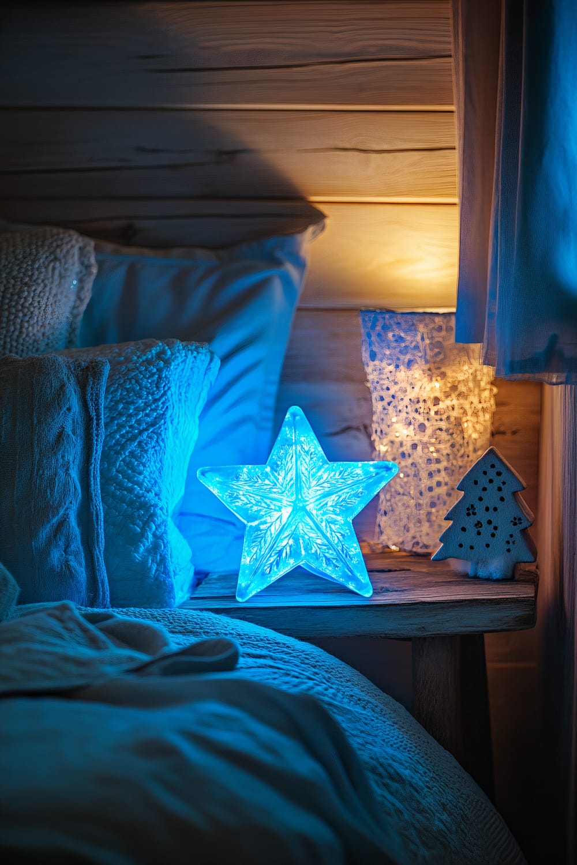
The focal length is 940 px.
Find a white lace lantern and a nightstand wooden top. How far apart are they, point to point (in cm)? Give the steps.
White lace lantern: pixel (422, 420), depth ≈ 125.4 cm
Nightstand wooden top: pixel (388, 606), depth ≈ 111.5 cm
Difference in the image plane ≈ 23.1 cm
Depth difference = 125.4 - 111.5 = 13.9 cm
Total distance = √(difference in the image plane² + depth difference²) = √(23.1² + 13.9²) = 27.0 cm
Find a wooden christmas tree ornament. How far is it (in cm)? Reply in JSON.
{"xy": [489, 522], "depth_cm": 115.7}
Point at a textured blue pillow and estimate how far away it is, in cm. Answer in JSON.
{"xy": [233, 332], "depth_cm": 129.8}
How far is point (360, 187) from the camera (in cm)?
138.2
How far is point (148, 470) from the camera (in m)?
1.12
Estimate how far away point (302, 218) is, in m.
1.39
